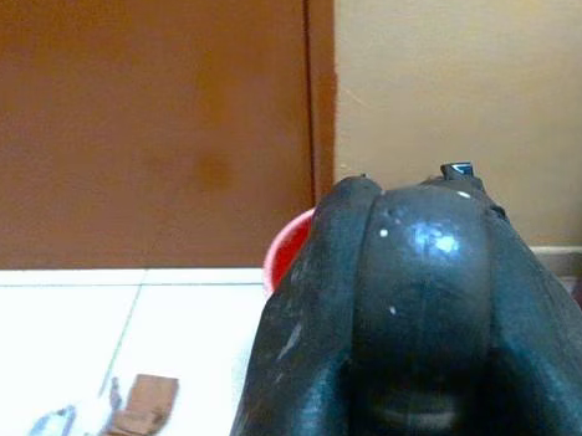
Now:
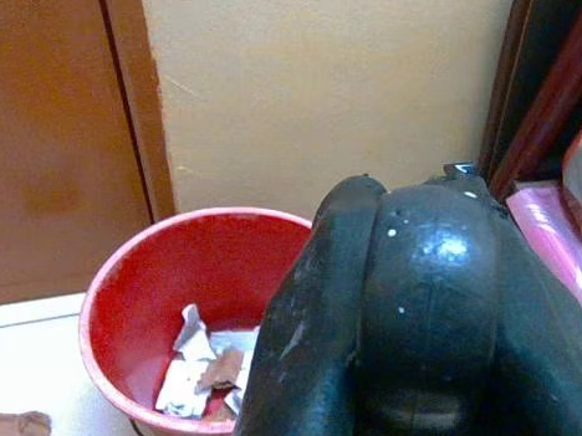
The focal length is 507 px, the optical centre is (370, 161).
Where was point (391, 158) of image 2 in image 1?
[523, 174]
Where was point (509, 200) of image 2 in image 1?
out of view
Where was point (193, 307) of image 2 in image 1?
hidden
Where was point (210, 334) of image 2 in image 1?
hidden
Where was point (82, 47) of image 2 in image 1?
[288, 62]
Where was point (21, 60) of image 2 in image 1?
[247, 70]
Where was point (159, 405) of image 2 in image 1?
hidden
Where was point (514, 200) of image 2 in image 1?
out of view
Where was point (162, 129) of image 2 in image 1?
[334, 131]
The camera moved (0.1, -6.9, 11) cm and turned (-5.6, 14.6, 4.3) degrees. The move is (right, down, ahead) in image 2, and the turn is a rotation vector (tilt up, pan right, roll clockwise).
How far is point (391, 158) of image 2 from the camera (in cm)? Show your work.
In image 1: (523, 174)
Lens distortion: small
With the camera's turn undone = (523, 174) rotated by (5.6, -14.6, -4.3) degrees = (388, 118)
Parallax in y = 118 − 158 = -40 px
Pixels from centre = 118 − 161 = -43 px
Depth = (focal length × move down − pixels from centre × move ahead) ÷ parallax = (507 × (-6.9) − (-43) × 11) ÷ (-40) = (-3498.3 − (-473)) ÷ (-40) = -3025.3 ÷ (-40) = 75.6 cm
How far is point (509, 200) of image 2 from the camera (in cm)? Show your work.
In image 1: out of view, so can't triangulate
Depth by eye ≈ 69.6 cm
